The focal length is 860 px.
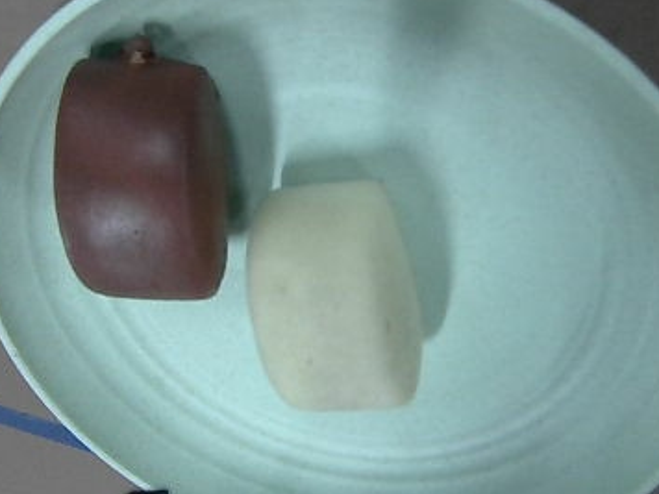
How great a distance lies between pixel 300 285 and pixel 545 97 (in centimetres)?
7.3

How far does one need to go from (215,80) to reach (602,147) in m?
0.097

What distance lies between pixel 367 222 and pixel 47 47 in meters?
0.083

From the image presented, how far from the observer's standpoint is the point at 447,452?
0.887 feet

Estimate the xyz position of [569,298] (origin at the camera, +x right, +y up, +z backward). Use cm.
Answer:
(6.5, -1.4, -23.2)

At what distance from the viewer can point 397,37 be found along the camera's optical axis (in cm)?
19.8

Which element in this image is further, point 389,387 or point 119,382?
point 119,382

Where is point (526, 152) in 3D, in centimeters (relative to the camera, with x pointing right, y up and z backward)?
(4.9, 2.3, -20.9)

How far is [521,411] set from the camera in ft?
0.841

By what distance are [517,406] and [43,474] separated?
0.183 meters

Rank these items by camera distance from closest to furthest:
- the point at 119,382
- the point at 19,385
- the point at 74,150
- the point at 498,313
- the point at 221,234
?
the point at 74,150, the point at 221,234, the point at 498,313, the point at 119,382, the point at 19,385

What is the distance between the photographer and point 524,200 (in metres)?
0.217

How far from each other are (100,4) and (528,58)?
0.313 ft

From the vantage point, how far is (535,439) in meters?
0.256

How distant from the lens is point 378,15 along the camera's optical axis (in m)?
0.194

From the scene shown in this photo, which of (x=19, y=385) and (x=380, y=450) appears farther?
(x=19, y=385)

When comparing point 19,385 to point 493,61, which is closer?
point 493,61

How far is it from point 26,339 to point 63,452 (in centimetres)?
8.3

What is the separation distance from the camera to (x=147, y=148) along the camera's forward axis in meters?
0.190

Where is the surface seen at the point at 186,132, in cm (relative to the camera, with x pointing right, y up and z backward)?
(-3.2, 2.6, -19.1)

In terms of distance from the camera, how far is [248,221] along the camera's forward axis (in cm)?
23.8

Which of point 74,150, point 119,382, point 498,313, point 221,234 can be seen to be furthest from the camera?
point 119,382

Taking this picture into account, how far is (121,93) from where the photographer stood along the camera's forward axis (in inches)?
7.54
